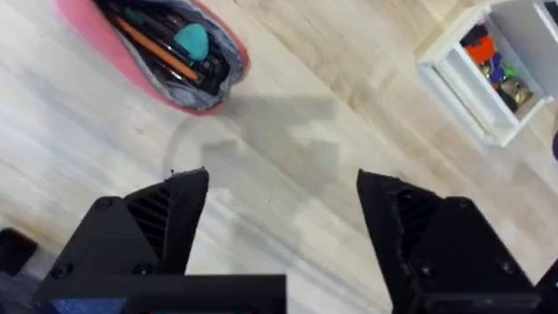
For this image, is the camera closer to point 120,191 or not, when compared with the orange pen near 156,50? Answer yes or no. no
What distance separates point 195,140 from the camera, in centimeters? approximately 44 centimeters
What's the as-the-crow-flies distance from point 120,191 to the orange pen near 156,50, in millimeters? approximately 193 millimeters
